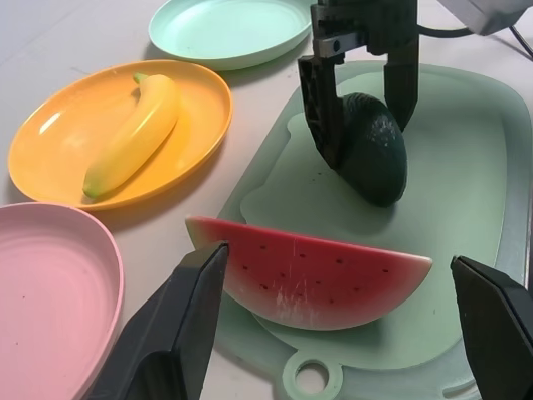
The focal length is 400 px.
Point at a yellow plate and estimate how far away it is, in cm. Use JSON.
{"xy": [62, 137], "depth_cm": 37.5}
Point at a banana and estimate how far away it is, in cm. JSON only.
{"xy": [150, 124], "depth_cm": 34.0}
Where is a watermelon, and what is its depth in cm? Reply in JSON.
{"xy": [300, 280], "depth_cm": 21.1}
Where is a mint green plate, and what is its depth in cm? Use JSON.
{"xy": [225, 34], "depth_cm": 46.1}
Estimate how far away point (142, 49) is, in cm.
46.0
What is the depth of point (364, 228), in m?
0.282
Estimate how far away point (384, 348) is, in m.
0.225
